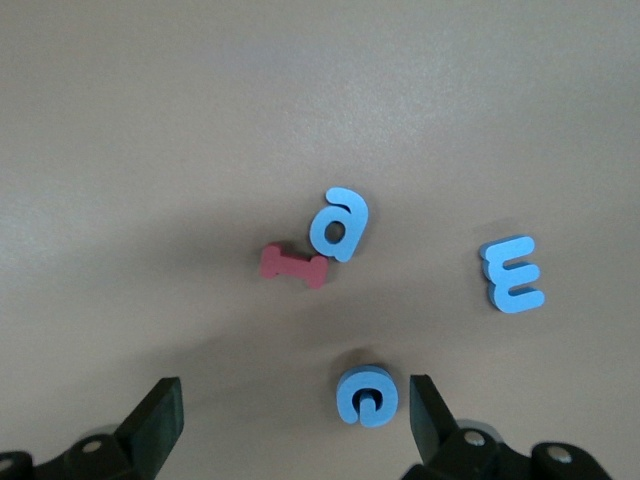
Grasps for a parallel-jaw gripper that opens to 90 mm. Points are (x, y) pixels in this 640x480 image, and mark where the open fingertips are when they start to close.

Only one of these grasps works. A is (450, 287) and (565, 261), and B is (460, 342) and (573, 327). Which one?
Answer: A

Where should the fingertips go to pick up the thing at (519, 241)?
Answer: [[463, 286], [553, 260]]

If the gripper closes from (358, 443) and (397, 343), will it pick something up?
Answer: Yes

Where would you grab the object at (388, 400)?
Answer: [[316, 402], [415, 382]]

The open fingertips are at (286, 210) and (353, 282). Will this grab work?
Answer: Yes

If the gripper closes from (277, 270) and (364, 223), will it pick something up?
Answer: No

